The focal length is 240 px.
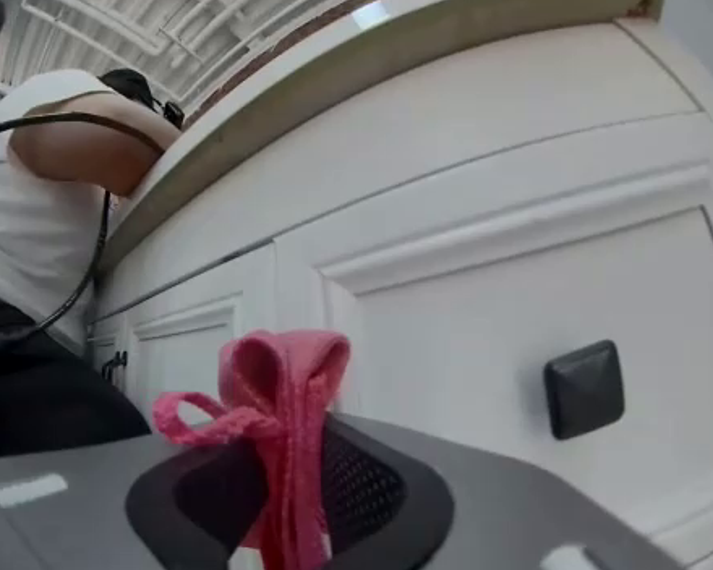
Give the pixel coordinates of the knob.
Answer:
(585, 386)

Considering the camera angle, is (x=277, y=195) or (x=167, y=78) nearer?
(x=277, y=195)

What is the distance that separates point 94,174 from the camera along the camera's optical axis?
164 mm

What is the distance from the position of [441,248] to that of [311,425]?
95mm

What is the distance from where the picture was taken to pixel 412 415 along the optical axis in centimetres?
10.4

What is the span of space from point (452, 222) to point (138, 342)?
340 mm

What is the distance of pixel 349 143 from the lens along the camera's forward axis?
147 millimetres

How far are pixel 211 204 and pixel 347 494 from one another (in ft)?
0.78

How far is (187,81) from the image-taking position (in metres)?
1.41

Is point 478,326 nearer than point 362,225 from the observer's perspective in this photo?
Yes

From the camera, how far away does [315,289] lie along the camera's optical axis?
13.2 centimetres

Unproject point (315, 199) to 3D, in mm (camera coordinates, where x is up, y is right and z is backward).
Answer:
(54, -25, -148)

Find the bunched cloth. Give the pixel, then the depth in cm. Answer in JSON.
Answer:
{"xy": [290, 376], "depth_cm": 9.5}

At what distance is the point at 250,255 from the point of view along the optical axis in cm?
16.0

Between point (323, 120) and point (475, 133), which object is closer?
point (475, 133)

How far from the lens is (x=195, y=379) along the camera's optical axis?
164mm

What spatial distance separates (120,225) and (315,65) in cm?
30.1

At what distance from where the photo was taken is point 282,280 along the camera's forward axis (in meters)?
0.14

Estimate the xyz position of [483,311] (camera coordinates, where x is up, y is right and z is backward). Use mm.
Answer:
(-11, 54, -103)
